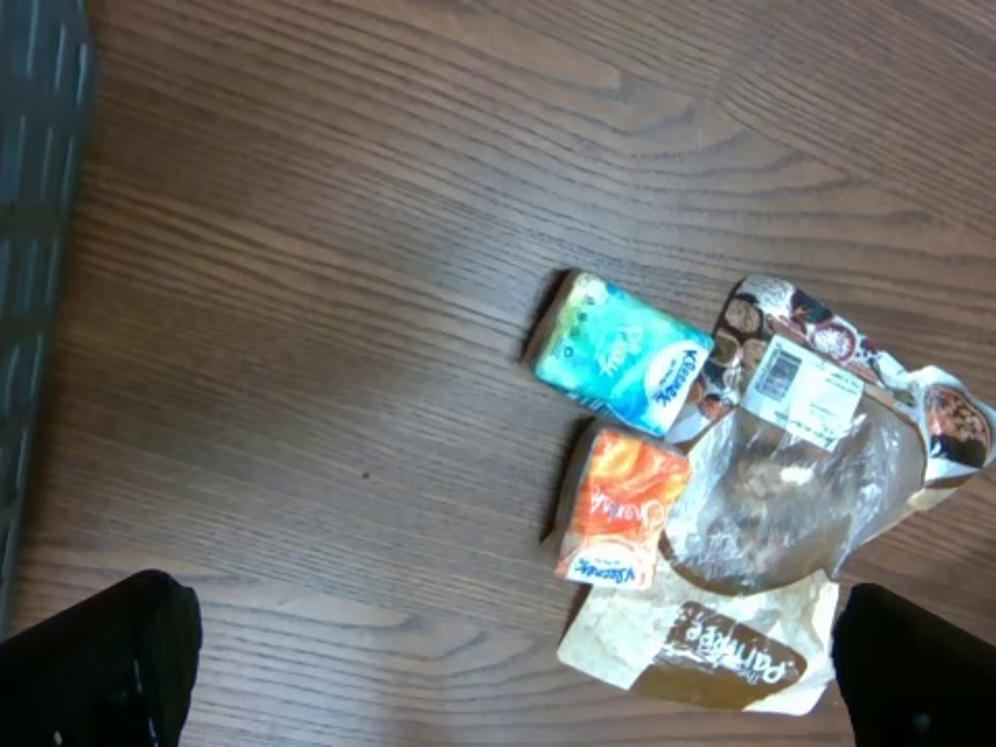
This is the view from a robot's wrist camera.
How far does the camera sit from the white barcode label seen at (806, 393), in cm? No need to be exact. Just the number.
33
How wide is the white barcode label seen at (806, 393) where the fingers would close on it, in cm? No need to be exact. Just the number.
5
